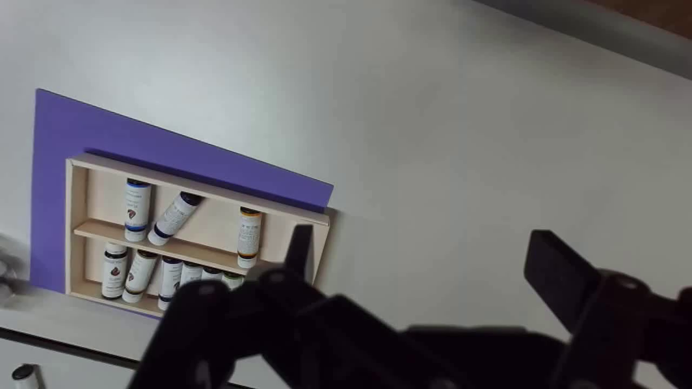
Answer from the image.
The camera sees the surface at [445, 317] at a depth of 0.53 meters.
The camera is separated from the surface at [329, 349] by 0.09 meters.
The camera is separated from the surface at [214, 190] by 0.44 meters.
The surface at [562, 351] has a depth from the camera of 0.08 meters.
